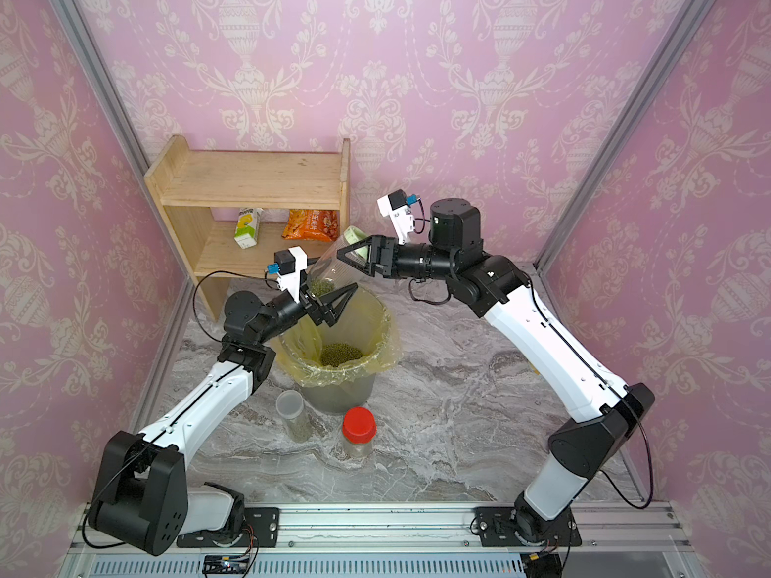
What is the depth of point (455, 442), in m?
0.866
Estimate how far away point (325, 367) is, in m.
0.688
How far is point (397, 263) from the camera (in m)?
0.598
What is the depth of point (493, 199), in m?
1.061
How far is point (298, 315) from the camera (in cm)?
65.3
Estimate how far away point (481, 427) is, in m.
0.887
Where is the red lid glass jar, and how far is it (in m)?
(359, 425), 0.761 m
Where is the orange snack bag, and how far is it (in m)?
(300, 224), 0.972 m
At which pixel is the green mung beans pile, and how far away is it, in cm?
(331, 354), 97.3 cm
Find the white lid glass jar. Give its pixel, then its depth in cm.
(290, 403), 74.4 cm
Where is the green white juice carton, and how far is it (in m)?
(248, 219), 0.971 m
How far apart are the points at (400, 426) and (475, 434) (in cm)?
17.6
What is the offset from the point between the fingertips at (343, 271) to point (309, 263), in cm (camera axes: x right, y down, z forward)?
-6.4, -1.6, 0.5
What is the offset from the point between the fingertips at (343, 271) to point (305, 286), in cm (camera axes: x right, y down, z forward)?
-6.8, 2.8, -3.1
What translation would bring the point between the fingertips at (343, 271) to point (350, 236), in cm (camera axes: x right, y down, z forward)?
1.1, -5.5, -6.6
